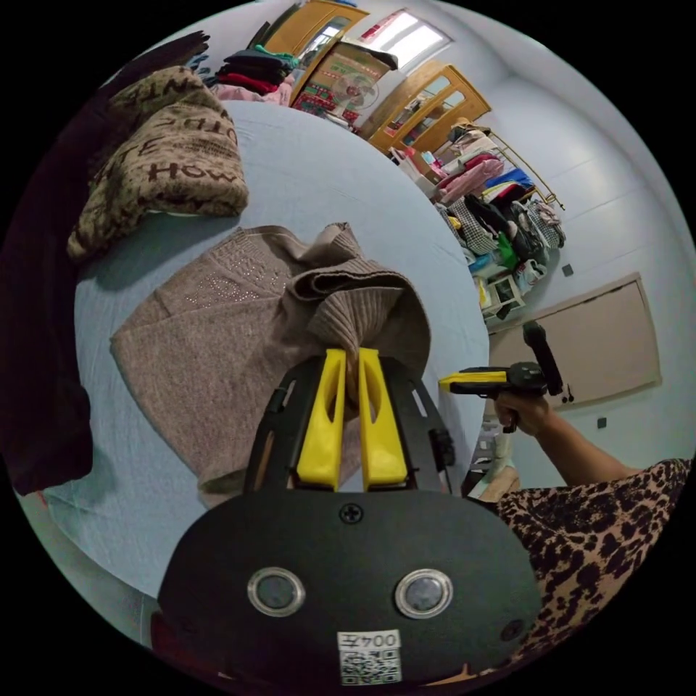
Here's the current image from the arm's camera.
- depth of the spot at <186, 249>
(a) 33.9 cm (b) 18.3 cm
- b
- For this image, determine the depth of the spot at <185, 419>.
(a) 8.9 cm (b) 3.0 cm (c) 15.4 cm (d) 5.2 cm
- c
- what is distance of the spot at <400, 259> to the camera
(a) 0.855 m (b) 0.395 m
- b
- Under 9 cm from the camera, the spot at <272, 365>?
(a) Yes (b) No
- b
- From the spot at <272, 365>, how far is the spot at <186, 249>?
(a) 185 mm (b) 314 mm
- a
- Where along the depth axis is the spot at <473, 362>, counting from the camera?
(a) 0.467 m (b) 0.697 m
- a
